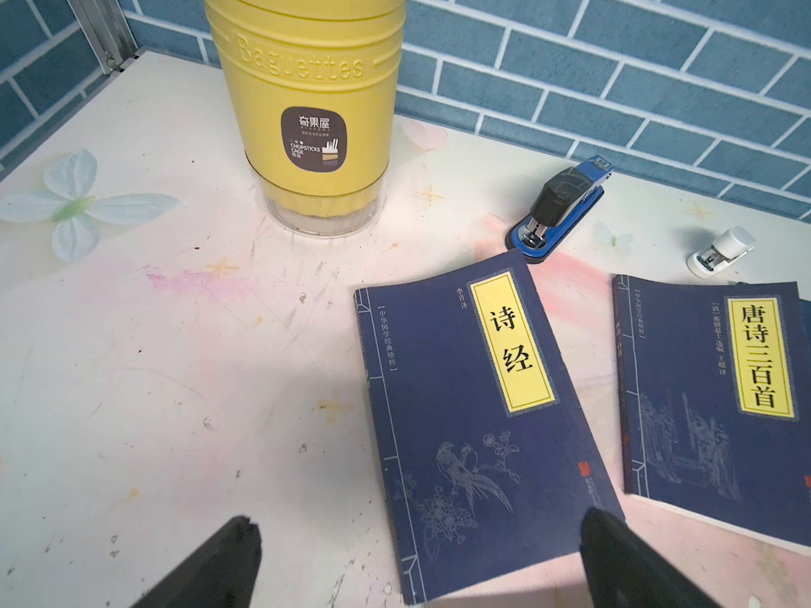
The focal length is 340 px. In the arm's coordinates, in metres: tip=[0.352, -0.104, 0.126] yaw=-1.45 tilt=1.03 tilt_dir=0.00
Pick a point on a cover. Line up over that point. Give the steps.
Cover: pixel (496, 478)
Where the gripper would land: (379, 533)
Gap right in the image: about 0.068 m
Gap up in the image: about 0.026 m
Image right, in the arm's axes = (cos(yaw), sin(yaw)) = (cos(-1.45), sin(-1.45)) = (0.121, -0.993)
Image up, in the arm's axes = (-sin(yaw), cos(yaw)) = (0.993, 0.121)
Move = gap right * image right + gap up * image up = 0.068 * (0.121, -0.993) + 0.026 * (0.993, 0.121) = (0.034, -0.064) m
Goal = tip + move = (0.352, -0.104) + (0.034, -0.064) = (0.386, -0.168) m
Distance to move = sqrt(0.034^2 + (-0.064)^2) = 0.072 m
Lined up already (within 0.02 m)? 0.072 >= 0.02, so no
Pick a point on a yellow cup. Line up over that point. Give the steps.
Yellow cup: pixel (310, 58)
Where the gripper would land: (379, 533)
Gap right in the image: about -0.059 m
Gap up in the image: about 0.193 m
Image right, in the arm's axes = (cos(yaw), sin(yaw)) = (cos(-1.45), sin(-1.45)) = (0.121, -0.993)
Image up, in the arm's axes = (-sin(yaw), cos(yaw)) = (0.993, 0.121)
Move = gap right * image right + gap up * image up = -0.059 * (0.121, -0.993) + 0.193 * (0.993, 0.121) = (0.185, 0.082) m
Goal = tip + move = (0.352, -0.104) + (0.185, 0.082) = (0.537, -0.022) m
Distance to move = sqrt(0.185^2 + 0.082^2) = 0.202 m
Lined up already (within 0.02 m)? 0.202 >= 0.02, so no
